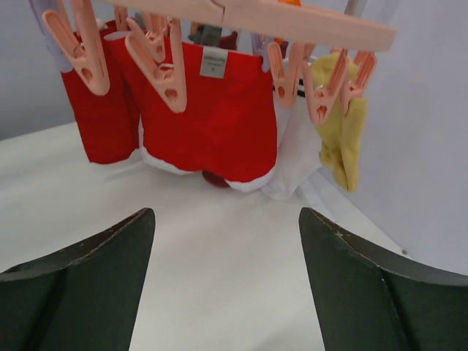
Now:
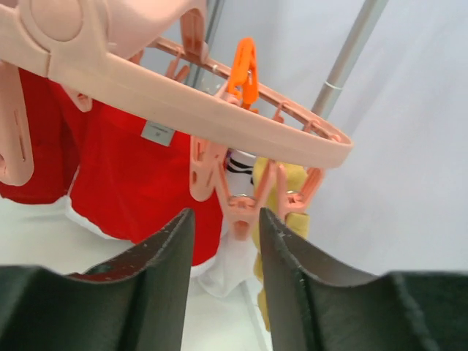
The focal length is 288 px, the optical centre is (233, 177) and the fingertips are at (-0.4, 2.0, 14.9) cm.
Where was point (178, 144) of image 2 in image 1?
[232, 74]
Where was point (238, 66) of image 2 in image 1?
out of view
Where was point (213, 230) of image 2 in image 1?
[270, 144]
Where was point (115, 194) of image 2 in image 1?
[184, 132]
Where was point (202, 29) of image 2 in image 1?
out of view
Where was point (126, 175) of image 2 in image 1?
[192, 113]
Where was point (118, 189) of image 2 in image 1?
[186, 127]
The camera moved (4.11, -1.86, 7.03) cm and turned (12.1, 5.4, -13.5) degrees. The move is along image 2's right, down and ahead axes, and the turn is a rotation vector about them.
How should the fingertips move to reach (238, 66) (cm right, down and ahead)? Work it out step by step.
Same point in image 1: out of view, so can't triangulate
Depth by eye: about 23.5 cm
Right of the camera: about 0.3 cm
Down from the camera: about -9.2 cm
From the fingertips = (right, down, depth) - fingertips = (0.3, -9.2, 23.5) - (-0.4, 2.0, 14.9) = (0.7, -11.2, 8.6) cm
If I closed now, would that point be between the fingertips? no
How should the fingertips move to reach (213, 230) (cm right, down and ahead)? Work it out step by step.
Same point in image 1: (270, 144)
Lens distortion: small
Without the rotation = (270, 144) rotated by (-12.1, -5.4, 13.5) degrees = (242, 211)
Shift in x = 242 - 213 = 29 px
Pixels from centre = 242 - 233 = 9 px
Depth = (focal length * move right - pixels from centre * move ahead) / shift = (288 * 4.11 - 9 * 7.03) / 29 = (1183.68 - 63.27) / 29 = 1120.41 / 29 = 38.6 cm
Right of the camera = (x - centre x) * depth / focal length = (213 - 233) * 38.6 / 288 = -2.7 cm
Down from the camera = (y - centre y) * depth / focal length = (230 - 177) * 38.6 / 288 = 7.1 cm
From the fingertips = (right, down, depth) - fingertips = (-2.7, 7.1, 38.6) - (-0.4, 2.0, 14.9) = (-2.3, 5.1, 23.7) cm
If I closed now, would that point be between the fingertips? no
